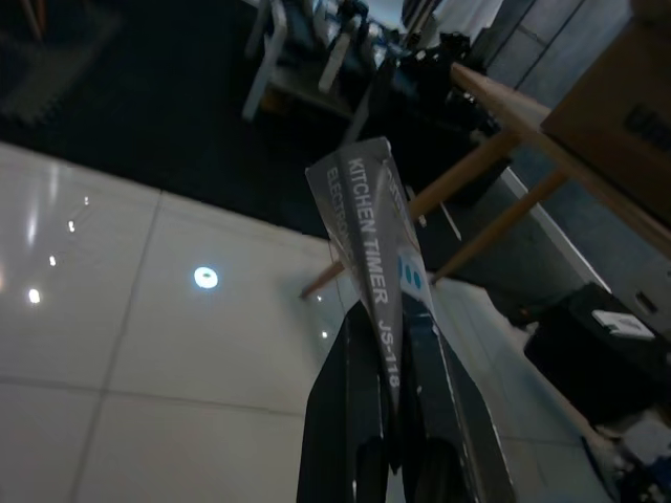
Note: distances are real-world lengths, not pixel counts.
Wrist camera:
[request] Checking: how far is the point at column 611, row 193 from the point at column 377, row 198?
[reply] 29.1 in
[request] distance from the point at column 134, row 380 to the package at pixel column 367, row 220?
[reply] 37.0 in
[request] distance camera the point at column 360, row 284
[reply] 3.4 in
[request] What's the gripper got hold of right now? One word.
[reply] Package
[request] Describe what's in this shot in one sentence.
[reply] A dark gripper holds a grey kitchen timer package above a shiny tiled floor, with a wooden-legged table, a cardboard box and some dark clutter in the background.
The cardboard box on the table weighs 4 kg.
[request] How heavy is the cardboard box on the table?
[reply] The cardboard box weighs 4 kg.
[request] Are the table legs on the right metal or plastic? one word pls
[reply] Wooden
